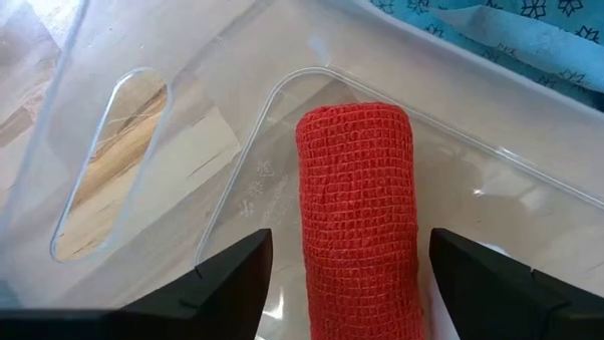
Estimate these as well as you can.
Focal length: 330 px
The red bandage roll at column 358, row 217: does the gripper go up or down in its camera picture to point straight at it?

Up

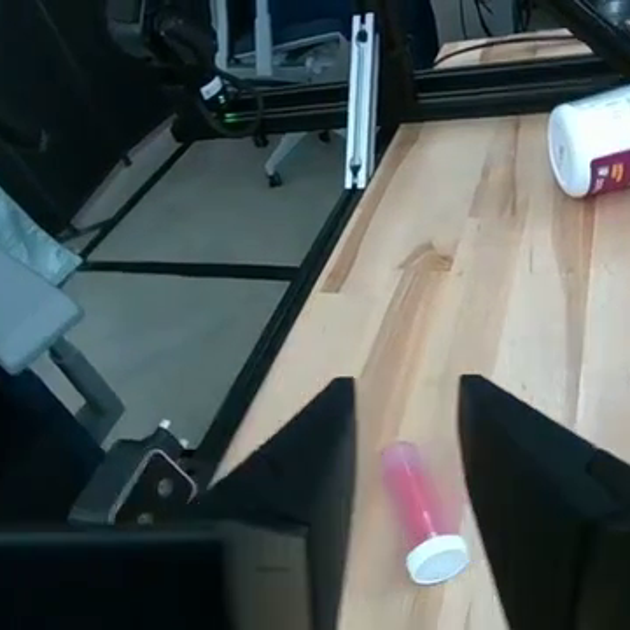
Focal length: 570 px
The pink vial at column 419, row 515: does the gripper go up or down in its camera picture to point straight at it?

Down

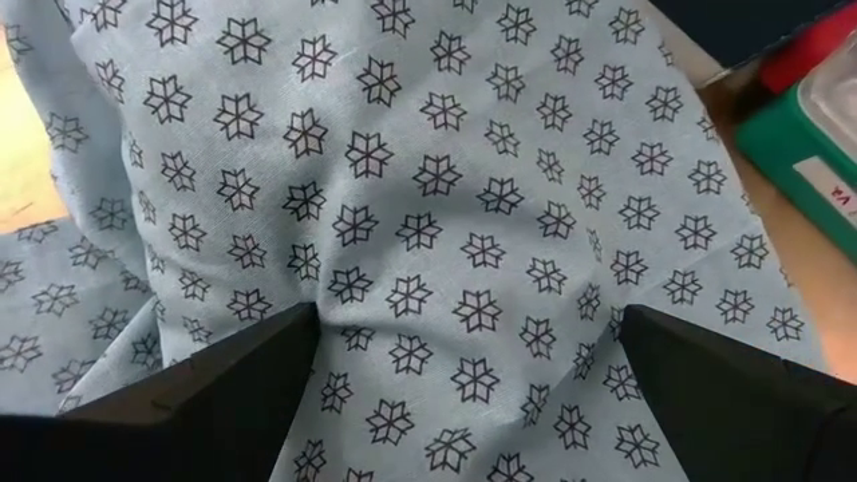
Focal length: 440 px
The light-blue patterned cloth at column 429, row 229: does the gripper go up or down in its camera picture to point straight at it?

Up

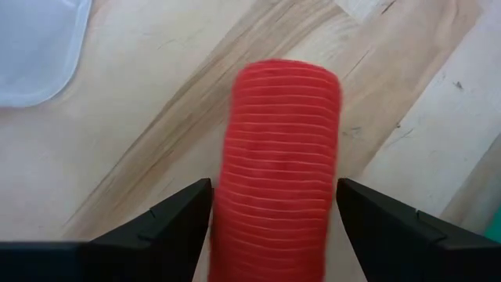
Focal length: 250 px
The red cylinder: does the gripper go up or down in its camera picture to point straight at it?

Up

